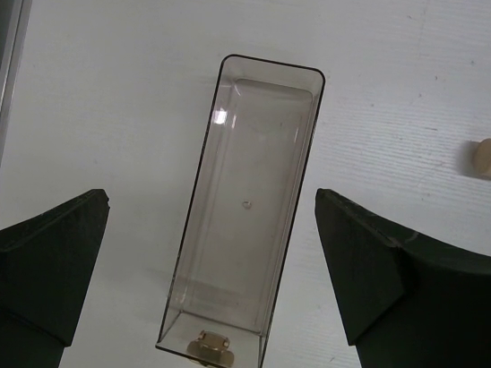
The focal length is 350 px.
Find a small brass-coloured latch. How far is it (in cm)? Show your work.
Location: (211, 346)
Edge pixels: (191, 341), (233, 353)
Span in pixels = sqrt((233 - 191)^2 + (353 - 341)^2) = 44 px
True span ≈ 3.5 cm
Distance = focal length * true span / span in pixels = 350 * 3.5 / 44 = 27.8 cm
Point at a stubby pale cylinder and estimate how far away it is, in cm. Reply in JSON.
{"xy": [489, 161], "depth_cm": 26.5}
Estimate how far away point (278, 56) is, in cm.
31.7
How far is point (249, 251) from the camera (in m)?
0.312
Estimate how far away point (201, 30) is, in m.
0.329
